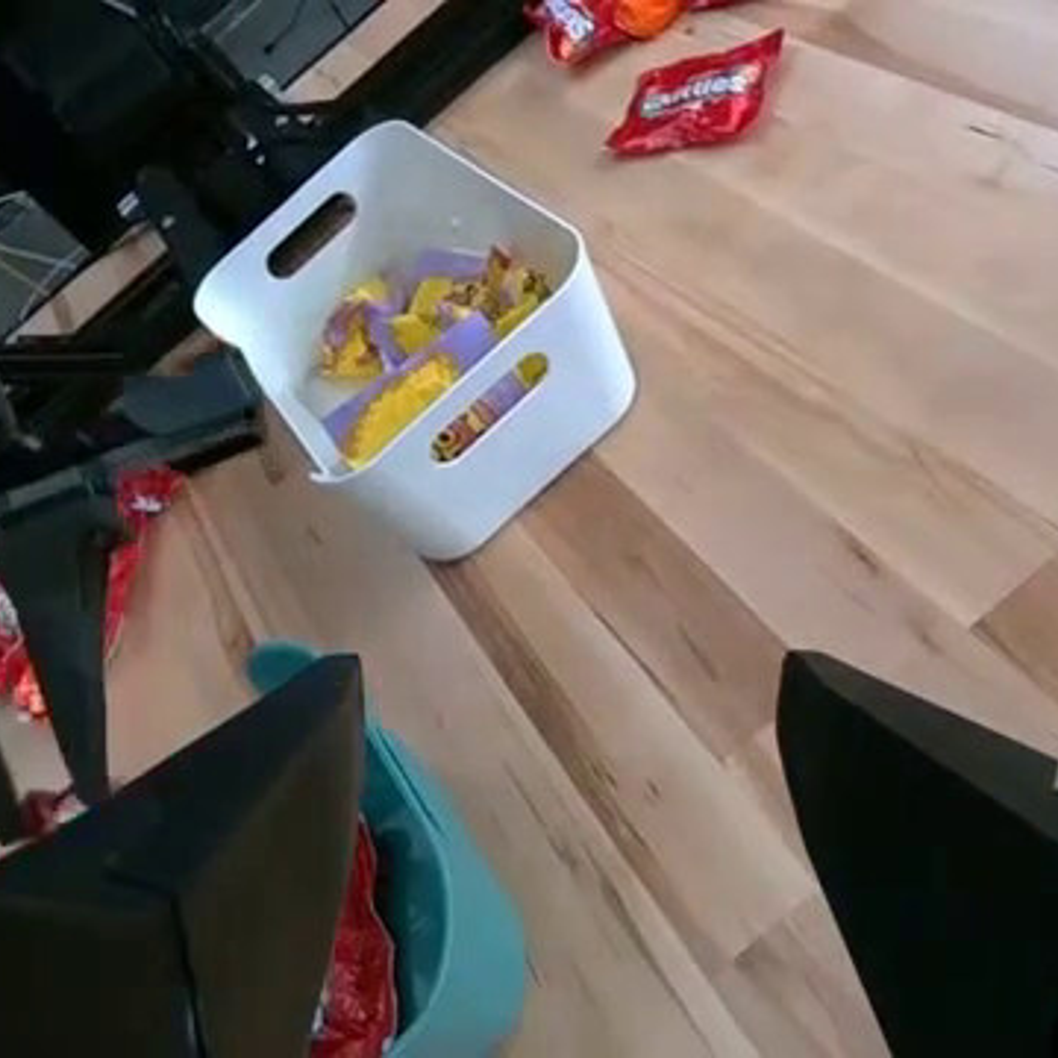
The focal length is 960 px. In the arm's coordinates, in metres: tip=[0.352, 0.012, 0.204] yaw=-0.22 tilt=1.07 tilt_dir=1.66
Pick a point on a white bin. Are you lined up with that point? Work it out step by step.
White bin: pixel (433, 204)
Where the gripper would land if lowered vertically: (914, 999)
Offset right in the image ≈ -0.129 m
Offset up in the image ≈ 0.363 m
Image right, in the arm's axes = (cos(yaw), sin(yaw)) = (cos(-0.22), sin(-0.22)) = (0.976, -0.218)
Image up, in the arm's axes = (-sin(yaw), cos(yaw)) = (0.218, 0.976)
Move = offset right · image right + offset up · image up = -0.129 · (0.976, -0.218) + 0.363 · (0.218, 0.976) = (-0.047, 0.382) m
Goal = tip + move = (0.352, 0.012) + (-0.047, 0.382) = (0.305, 0.394) m
Length of the move = √((-0.047)² + 0.382²) = 0.385 m
Lined up (within 0.02 m)? 0.385 ≥ 0.02, so no
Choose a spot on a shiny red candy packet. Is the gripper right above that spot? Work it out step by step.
Shiny red candy packet: pixel (695, 104)
Where the gripper would land if lowered vertically: (914, 999)
Offset right in the image ≈ -0.001 m
Offset up in the image ≈ 0.408 m
Image right, in the arm's axes = (cos(yaw), sin(yaw)) = (cos(-0.22), sin(-0.22)) = (0.976, -0.218)
Image up, in the arm's axes = (-sin(yaw), cos(yaw)) = (0.218, 0.976)
Move = offset right · image right + offset up · image up = -0.001 · (0.976, -0.218) + 0.408 · (0.218, 0.976) = (0.088, 0.398) m
Goal = tip + move = (0.352, 0.012) + (0.088, 0.398) = (0.440, 0.410) m
Length of the move = √(0.088² + 0.398²) = 0.408 m
Lined up (within 0.02 m)? 0.408 ≥ 0.02, so no
